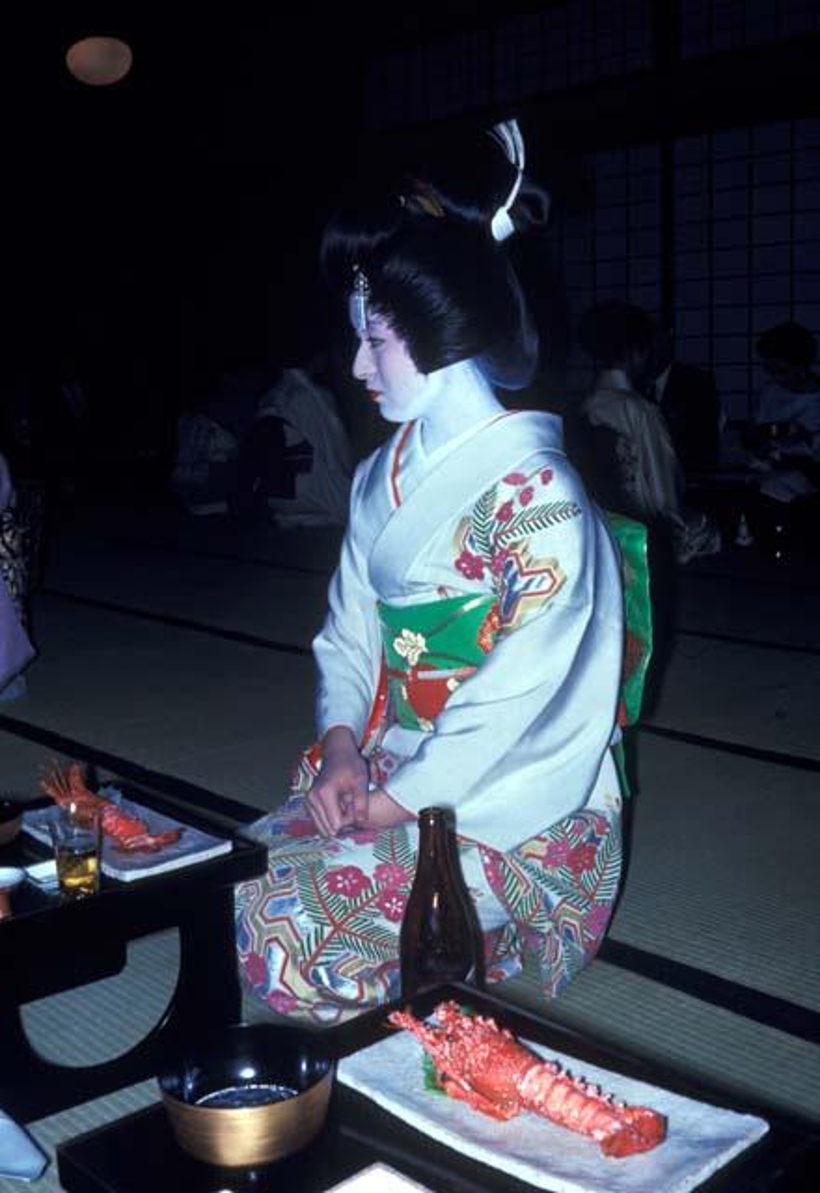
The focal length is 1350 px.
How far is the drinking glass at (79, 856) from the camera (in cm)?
171.6
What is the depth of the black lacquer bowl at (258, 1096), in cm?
120.2
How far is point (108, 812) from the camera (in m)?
1.868
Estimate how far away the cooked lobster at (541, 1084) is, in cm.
119.4
